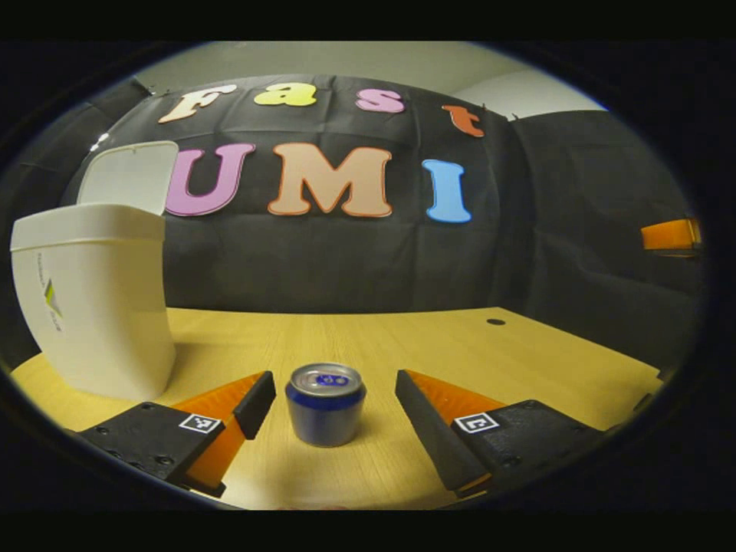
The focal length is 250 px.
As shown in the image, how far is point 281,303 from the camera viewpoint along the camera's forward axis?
2.235 feet

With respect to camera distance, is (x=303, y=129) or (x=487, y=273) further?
(x=487, y=273)

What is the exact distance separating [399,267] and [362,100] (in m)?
0.66

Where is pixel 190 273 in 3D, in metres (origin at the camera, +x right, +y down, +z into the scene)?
(-0.531, -0.011, 0.586)

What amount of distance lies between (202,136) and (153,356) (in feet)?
2.38

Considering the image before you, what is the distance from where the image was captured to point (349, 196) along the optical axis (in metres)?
0.65

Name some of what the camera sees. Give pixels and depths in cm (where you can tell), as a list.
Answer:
- white bin [92,307]
- counter [431,345]
- upright blue pop can [325,404]: 14.9 cm

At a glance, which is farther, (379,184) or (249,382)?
(379,184)

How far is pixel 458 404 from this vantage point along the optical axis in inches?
3.75

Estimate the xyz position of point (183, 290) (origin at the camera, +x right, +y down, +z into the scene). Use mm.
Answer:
(-571, 53, 593)

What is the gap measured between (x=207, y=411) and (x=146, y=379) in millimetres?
200

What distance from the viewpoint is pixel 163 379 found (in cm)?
19.6

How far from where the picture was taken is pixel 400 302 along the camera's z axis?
2.533 feet

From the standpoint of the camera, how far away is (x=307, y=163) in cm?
59.5

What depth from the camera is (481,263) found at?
745mm

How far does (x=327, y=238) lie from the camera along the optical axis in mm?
667

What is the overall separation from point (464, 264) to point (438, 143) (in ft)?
1.51

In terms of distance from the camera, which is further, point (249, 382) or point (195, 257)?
point (195, 257)
